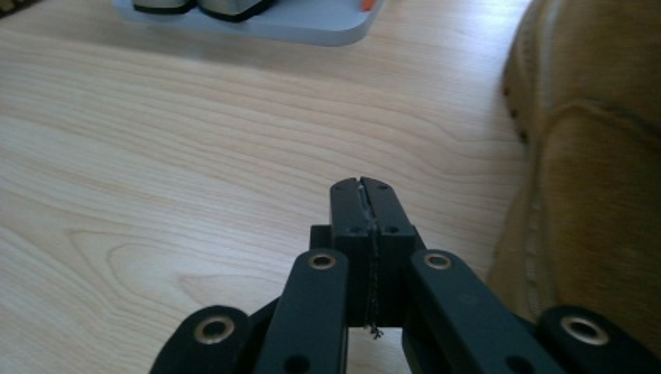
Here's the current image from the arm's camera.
Compute the depth of the surface at 205,253 in camera coordinates. Measure in centimeters. -> 16.0 centimeters
please estimate depth for the surface at 169,218
Measure in centimeters. -> 17.3 centimeters
How far from the surface at 457,103 is the surface at 480,271, in centimeters? -> 10.7 centimeters
Are the camera and the surface at 526,212 separated by more than 36 centimeters? (Y/N) -> N
Checking: how far is the surface at 457,103 from my camera right now, in centimeters? -> 20.4 centimeters
